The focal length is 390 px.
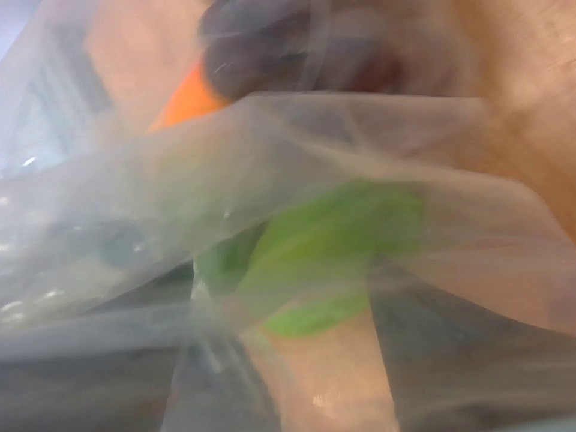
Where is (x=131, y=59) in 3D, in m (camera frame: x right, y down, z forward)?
(-0.119, -0.119, 0.290)

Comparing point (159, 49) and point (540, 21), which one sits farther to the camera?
point (159, 49)

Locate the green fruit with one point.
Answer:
(327,252)

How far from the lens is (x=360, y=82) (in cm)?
16.9

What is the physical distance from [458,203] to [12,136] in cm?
51.9

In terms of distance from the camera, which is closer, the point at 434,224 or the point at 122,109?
the point at 434,224

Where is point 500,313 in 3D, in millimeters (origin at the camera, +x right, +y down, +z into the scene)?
(84, 39, 154)

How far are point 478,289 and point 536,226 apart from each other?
0.033m

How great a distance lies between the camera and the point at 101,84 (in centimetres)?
32.4

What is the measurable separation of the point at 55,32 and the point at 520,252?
0.423 metres

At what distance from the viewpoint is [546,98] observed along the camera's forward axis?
13.7 cm

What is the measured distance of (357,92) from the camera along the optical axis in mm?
169

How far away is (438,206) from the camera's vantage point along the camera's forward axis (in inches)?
6.25

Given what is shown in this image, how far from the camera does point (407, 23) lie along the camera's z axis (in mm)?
161

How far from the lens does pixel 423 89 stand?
16.1cm

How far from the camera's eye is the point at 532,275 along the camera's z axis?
0.149m

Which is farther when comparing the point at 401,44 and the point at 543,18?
the point at 401,44
